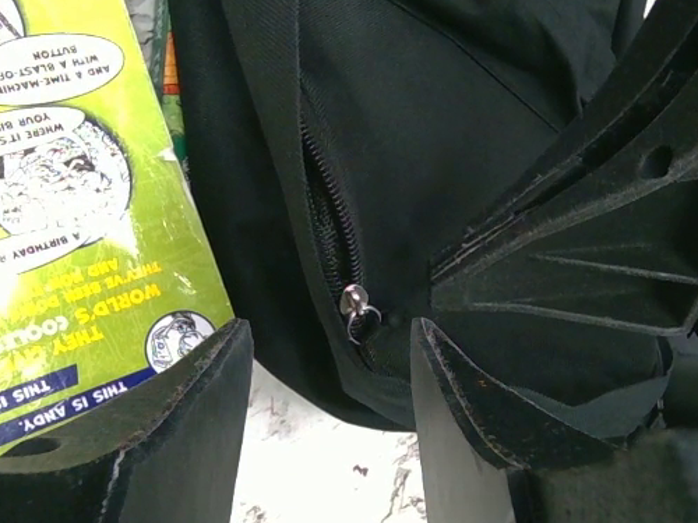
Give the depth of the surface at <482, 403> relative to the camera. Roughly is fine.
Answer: 0.09 m or so.
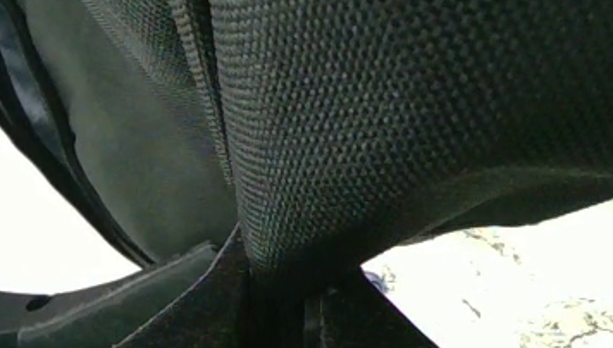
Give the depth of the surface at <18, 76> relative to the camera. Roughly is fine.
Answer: 0.29 m or so.
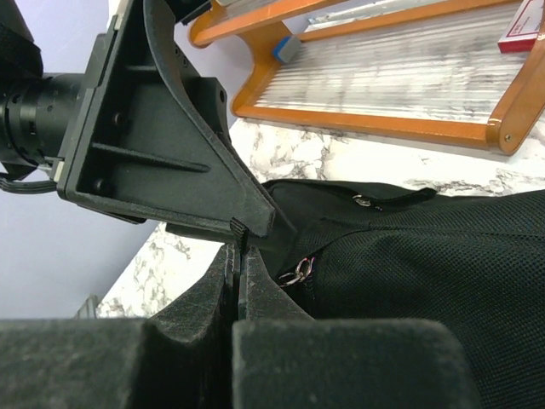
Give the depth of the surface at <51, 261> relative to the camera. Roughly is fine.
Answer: 0.69 m or so.
